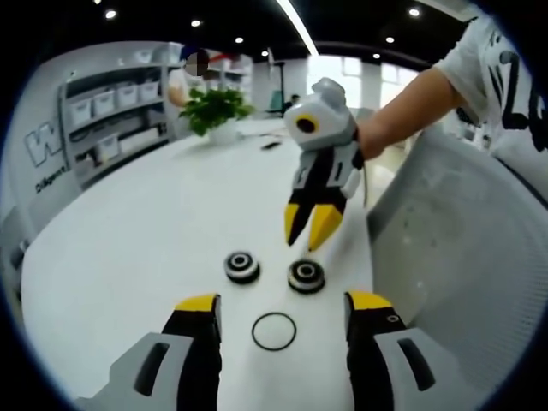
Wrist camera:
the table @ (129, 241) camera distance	25.8 centimeters
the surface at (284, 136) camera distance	90.6 centimeters
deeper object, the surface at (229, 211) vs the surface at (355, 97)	the surface at (355, 97)
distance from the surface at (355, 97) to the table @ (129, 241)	509.1 centimeters
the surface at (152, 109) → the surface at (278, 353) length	308.3 centimeters
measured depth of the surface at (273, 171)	48.8 centimeters
